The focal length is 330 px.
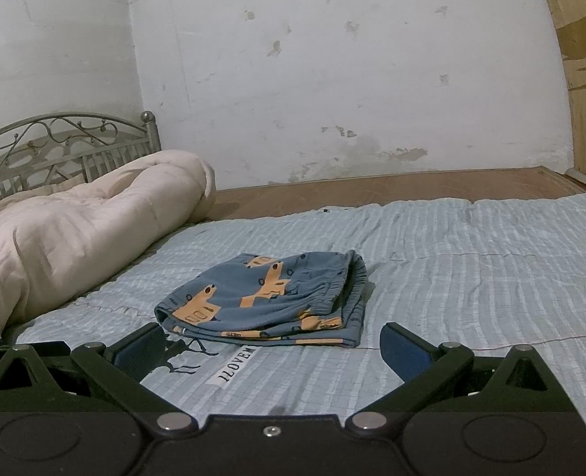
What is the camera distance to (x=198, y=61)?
1606mm

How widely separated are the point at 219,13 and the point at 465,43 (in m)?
1.233

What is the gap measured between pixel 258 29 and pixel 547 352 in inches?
67.32

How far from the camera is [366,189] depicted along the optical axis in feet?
3.980

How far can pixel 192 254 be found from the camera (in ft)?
2.193

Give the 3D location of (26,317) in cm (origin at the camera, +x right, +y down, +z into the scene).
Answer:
(-46.7, 13.8, 43.5)

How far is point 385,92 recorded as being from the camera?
52.31 inches

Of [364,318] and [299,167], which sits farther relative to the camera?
[299,167]

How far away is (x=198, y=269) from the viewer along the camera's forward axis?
0.587 meters

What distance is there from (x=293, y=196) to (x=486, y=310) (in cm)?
104.4

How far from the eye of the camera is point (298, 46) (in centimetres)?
138.9

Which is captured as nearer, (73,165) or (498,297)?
(498,297)

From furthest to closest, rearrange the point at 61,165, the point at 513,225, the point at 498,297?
the point at 61,165 → the point at 513,225 → the point at 498,297

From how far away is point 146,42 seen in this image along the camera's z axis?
5.497 feet

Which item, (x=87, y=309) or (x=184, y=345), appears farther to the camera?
(x=87, y=309)

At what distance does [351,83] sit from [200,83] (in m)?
0.839

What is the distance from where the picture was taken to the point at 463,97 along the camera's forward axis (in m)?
1.198

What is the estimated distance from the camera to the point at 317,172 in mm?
1599

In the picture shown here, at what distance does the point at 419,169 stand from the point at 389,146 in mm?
170

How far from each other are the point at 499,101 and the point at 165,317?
1.459 meters

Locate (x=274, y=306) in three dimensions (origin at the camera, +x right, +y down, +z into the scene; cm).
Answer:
(-1.9, 7.1, 34.4)

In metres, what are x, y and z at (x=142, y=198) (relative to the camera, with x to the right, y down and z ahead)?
(-0.365, -0.098, 0.749)

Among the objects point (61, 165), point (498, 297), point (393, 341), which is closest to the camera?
point (393, 341)
